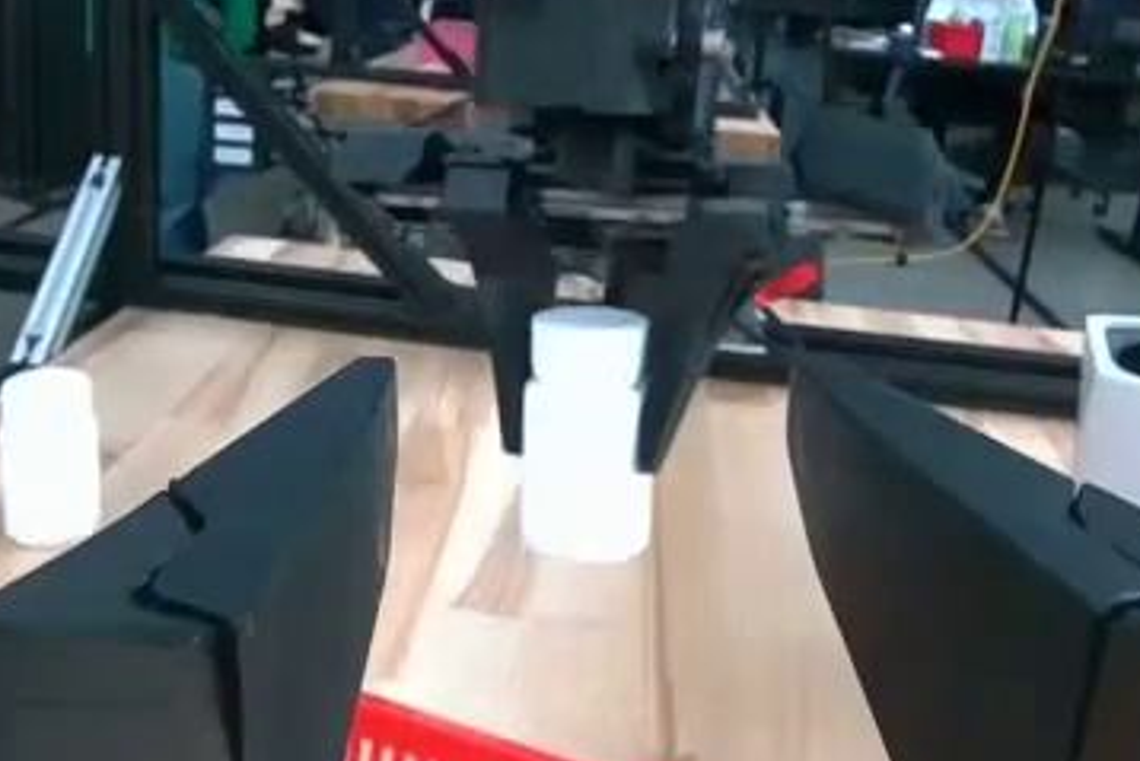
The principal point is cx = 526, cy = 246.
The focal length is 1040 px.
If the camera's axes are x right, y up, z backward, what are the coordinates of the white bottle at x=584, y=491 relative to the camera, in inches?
(0.8, -3.1, -12.7)
